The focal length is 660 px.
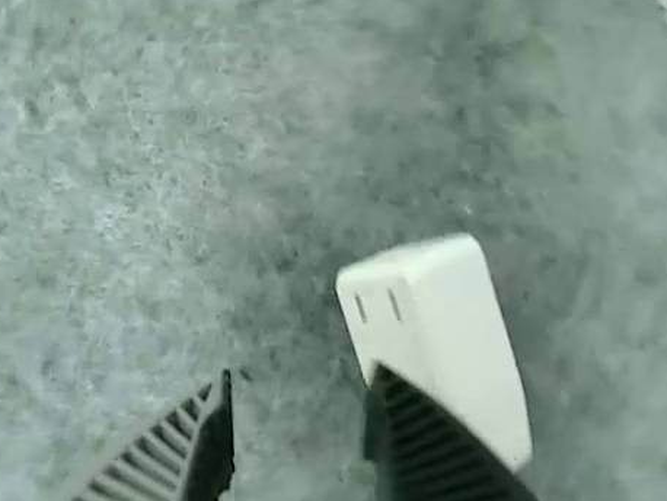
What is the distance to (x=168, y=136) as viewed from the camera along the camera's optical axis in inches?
5.37

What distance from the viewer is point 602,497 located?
5.97 inches

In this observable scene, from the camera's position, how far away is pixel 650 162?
0.145m

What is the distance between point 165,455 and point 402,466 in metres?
0.035

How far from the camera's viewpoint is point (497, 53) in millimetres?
141

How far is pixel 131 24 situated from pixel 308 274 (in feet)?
0.206

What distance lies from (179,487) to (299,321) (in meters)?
0.057

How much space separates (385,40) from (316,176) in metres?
0.031

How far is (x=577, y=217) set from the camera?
0.145 m

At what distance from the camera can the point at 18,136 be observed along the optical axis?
0.133 metres

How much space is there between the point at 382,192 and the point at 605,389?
0.219 feet

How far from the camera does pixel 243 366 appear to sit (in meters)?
0.142

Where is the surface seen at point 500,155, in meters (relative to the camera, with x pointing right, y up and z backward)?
(0.035, 0.020, -0.143)

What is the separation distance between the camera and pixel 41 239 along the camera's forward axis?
0.441 feet

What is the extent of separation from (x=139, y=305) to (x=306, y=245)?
38 mm

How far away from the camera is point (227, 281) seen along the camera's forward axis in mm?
140

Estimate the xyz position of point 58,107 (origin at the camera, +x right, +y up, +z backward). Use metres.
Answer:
(-0.056, 0.029, -0.134)

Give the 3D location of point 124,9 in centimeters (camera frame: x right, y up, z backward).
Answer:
(-4.2, 4.9, -13.4)
